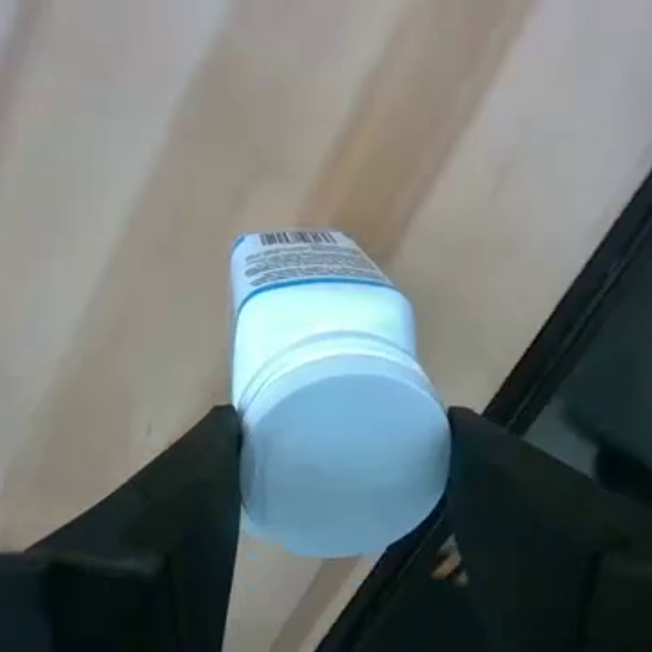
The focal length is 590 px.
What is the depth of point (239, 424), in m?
0.10
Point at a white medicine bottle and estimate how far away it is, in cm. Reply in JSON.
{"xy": [321, 326], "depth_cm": 10.4}
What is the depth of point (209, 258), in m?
0.17
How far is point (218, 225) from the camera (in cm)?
16.9
